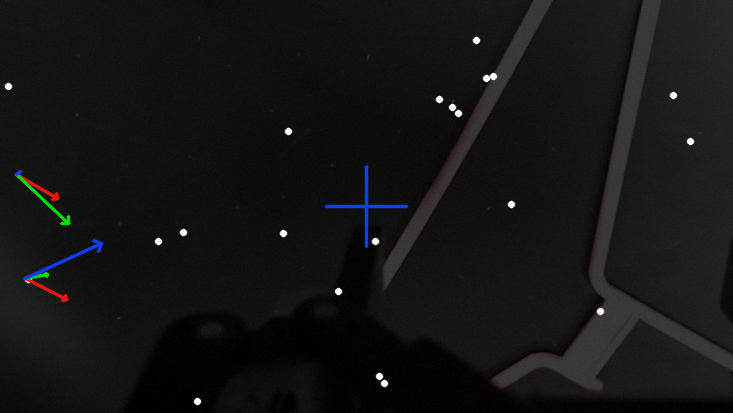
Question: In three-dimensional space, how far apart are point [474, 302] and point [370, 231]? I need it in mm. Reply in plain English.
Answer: Roughly 200 mm in a straight line.

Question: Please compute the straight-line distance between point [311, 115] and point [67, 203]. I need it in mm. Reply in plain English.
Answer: 157 mm

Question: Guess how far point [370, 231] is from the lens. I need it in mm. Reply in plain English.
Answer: Approximately 150 mm.

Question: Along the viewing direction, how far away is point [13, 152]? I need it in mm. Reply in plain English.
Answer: It's 379 mm away.

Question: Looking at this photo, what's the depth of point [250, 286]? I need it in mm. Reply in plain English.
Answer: 368 mm.

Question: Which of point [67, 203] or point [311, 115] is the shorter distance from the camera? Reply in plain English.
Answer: Looks like point [311, 115].

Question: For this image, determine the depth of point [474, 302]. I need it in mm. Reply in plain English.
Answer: Point [474, 302] sits about 337 mm away.

